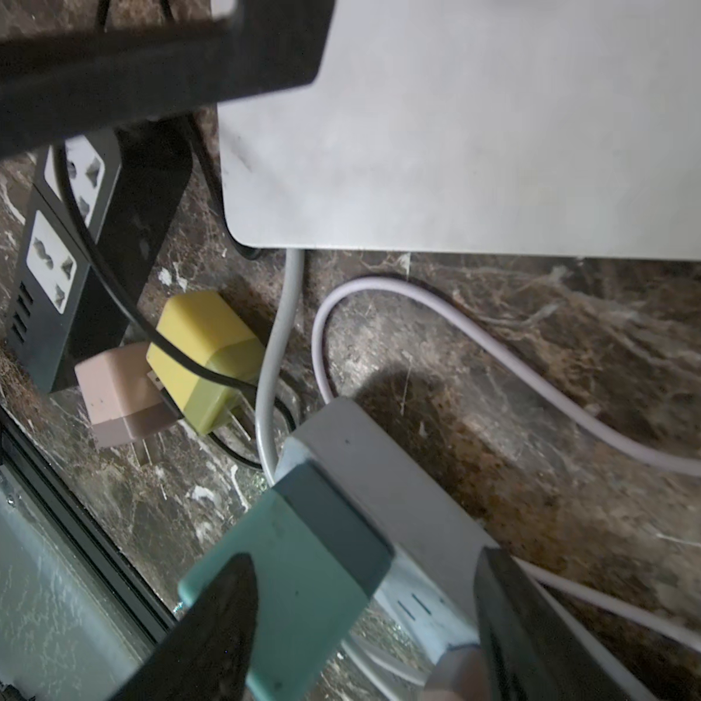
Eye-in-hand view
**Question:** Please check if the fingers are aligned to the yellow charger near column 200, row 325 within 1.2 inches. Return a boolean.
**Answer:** false

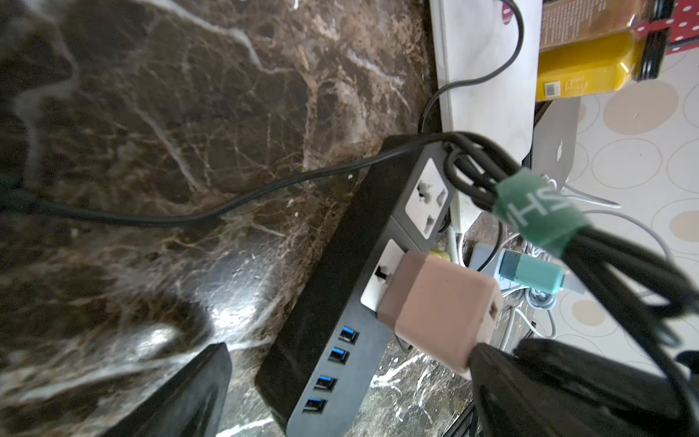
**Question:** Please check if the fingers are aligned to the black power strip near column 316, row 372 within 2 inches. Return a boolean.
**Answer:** true

